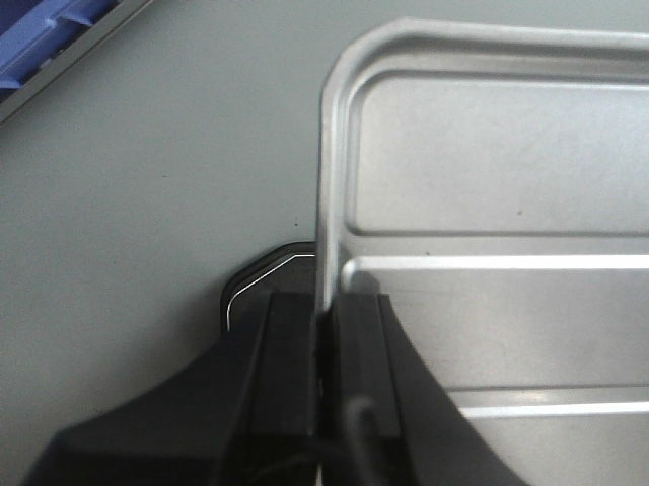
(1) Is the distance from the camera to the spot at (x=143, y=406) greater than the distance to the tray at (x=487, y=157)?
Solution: No.
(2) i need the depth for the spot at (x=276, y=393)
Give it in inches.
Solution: 3.1 inches.
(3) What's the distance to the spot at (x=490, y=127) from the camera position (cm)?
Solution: 12.3 centimetres.
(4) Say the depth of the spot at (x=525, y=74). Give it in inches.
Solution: 4.6 inches.
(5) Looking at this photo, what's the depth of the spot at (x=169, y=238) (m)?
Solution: 0.929 metres.
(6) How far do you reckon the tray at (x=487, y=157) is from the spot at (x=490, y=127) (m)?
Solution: 0.008 metres.
